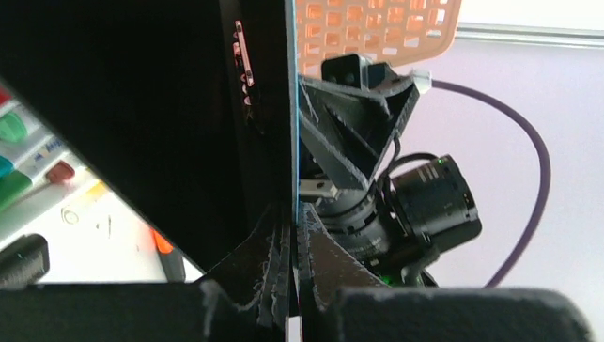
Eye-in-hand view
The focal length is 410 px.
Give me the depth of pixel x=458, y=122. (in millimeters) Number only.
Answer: 868
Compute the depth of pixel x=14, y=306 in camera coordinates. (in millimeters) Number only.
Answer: 32
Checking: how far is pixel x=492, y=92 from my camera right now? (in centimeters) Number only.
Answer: 86.8
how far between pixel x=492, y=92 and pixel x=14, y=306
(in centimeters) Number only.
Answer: 95.7
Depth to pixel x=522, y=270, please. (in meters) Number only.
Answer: 0.814
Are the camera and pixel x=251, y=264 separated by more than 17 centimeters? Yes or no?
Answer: No.
